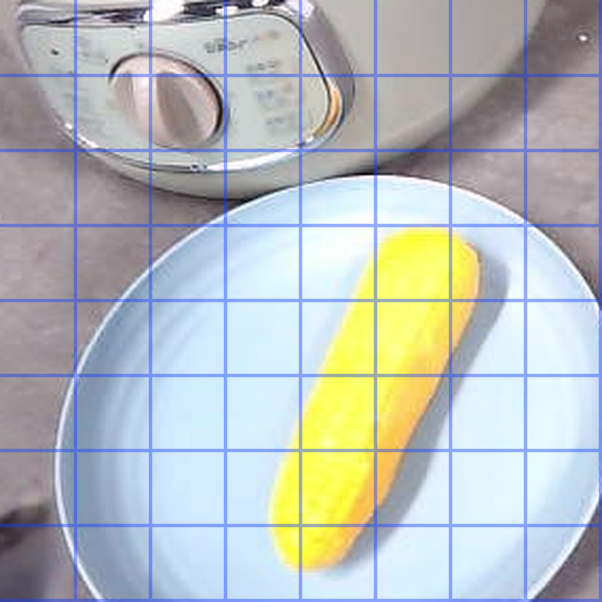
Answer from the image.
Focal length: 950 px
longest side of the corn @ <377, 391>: 0.132 m
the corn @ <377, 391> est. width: 0.038 m
